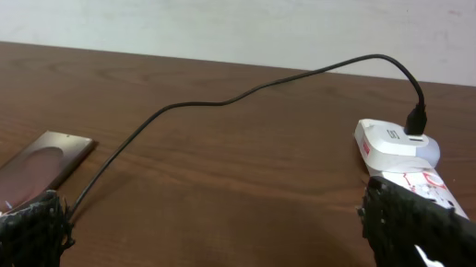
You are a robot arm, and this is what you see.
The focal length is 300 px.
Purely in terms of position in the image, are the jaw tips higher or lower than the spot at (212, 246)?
higher
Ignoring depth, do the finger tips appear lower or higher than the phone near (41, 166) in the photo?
lower
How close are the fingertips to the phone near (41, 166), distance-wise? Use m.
around 0.300 metres
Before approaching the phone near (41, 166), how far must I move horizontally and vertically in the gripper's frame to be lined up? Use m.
left 0.182 metres, down 0.134 metres
